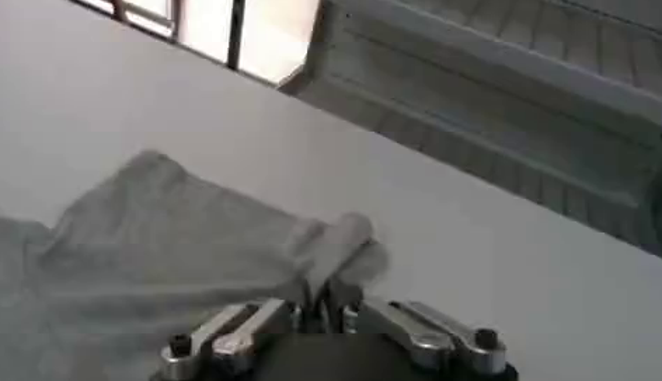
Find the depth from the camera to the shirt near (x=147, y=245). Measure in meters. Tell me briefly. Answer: Roughly 0.234 m from the viewpoint.
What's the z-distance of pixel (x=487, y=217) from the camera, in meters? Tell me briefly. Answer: Estimated at 0.319 m.
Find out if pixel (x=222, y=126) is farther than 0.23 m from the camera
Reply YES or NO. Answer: YES.
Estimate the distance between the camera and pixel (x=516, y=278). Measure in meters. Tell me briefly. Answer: About 0.281 m from the camera.
